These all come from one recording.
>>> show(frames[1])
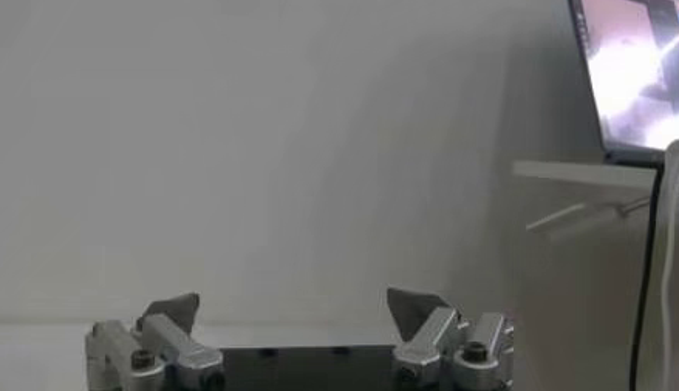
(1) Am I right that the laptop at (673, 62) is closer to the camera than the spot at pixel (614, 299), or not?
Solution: Yes
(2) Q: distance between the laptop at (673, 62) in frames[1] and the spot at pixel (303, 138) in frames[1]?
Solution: 456 millimetres
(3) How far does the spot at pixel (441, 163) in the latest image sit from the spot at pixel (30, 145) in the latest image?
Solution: 476 millimetres
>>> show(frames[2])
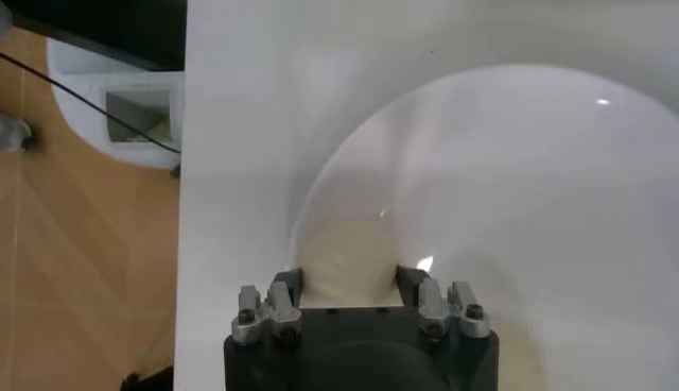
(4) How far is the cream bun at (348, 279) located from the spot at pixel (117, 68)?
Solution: 898 millimetres
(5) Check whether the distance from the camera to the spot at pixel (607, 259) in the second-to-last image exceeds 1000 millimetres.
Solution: No
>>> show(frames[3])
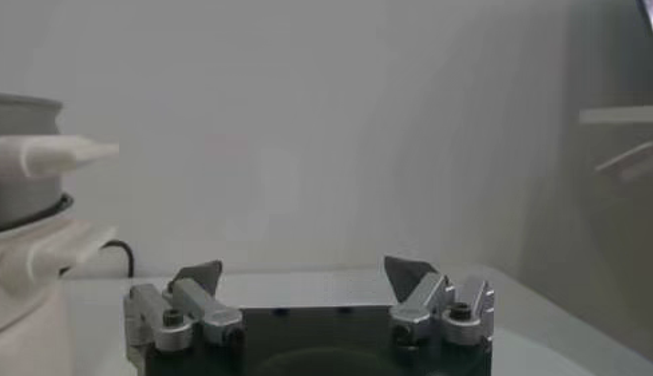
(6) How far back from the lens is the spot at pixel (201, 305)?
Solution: 157 millimetres
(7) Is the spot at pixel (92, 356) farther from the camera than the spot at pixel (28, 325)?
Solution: Yes
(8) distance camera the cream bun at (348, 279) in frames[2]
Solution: 234 millimetres
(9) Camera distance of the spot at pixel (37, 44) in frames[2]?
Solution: 1142 millimetres
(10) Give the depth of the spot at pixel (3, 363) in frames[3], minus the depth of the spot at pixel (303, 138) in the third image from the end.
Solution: -357 millimetres
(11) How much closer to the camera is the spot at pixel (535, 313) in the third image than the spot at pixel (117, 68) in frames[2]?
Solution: 341 millimetres
